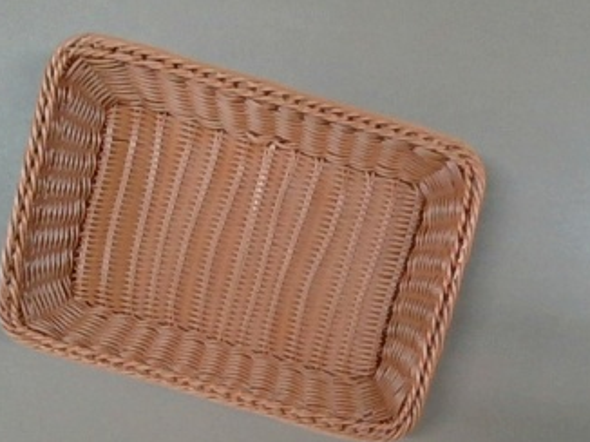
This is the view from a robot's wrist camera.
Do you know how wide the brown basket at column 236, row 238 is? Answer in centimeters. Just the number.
24.3
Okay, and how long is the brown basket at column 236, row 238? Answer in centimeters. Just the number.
34.2
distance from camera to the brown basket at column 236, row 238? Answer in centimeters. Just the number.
59.5
